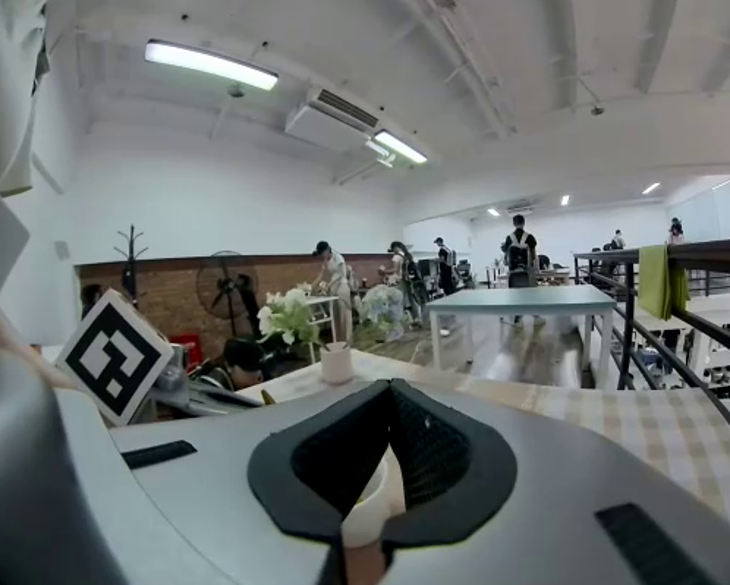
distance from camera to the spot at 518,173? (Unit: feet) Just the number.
8.9
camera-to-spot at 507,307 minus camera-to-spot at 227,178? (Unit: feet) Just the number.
-3.8
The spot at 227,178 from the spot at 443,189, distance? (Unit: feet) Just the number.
11.3
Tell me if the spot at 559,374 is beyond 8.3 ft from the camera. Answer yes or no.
No
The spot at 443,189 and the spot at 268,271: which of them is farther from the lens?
spot at 443,189
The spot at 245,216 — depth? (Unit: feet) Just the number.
8.1
